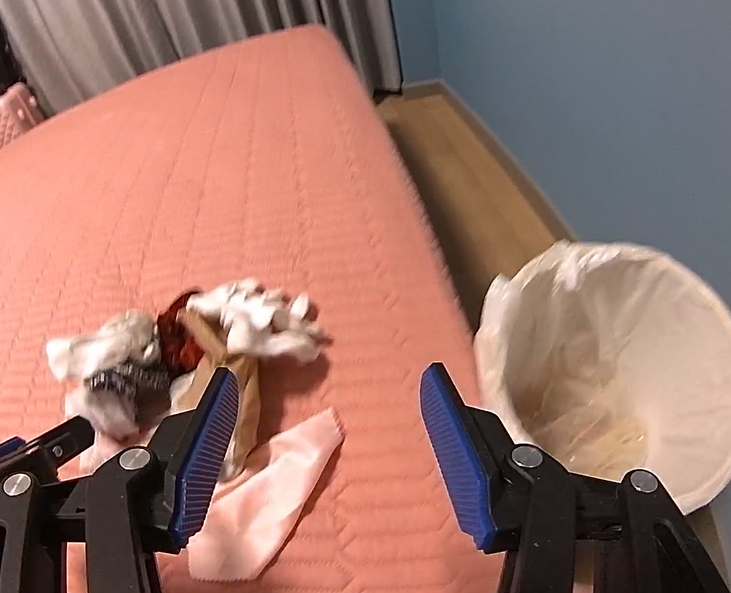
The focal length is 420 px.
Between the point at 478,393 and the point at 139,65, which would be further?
the point at 139,65

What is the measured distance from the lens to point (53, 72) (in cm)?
117.8

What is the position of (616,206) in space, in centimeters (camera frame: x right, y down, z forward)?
(50.3, -16.8, 71.0)

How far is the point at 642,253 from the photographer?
308 millimetres

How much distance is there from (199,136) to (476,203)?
0.779 metres

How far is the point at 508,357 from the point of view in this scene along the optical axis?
27.7 cm

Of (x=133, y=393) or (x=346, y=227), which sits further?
(x=346, y=227)

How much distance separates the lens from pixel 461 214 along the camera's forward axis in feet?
3.605

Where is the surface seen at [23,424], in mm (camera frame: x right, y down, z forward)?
(-323, 131, 288)

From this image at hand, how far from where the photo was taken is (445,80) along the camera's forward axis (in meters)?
1.487

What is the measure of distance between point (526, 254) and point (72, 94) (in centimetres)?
178.9

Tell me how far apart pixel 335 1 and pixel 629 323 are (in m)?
1.469

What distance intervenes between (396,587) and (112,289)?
0.388 metres

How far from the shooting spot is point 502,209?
1084 mm

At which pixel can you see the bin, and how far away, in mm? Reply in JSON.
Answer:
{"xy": [685, 309], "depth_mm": 293}

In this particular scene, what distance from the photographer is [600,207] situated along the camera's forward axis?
0.771m

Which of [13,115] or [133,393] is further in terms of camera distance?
[13,115]

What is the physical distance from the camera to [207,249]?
0.403 m
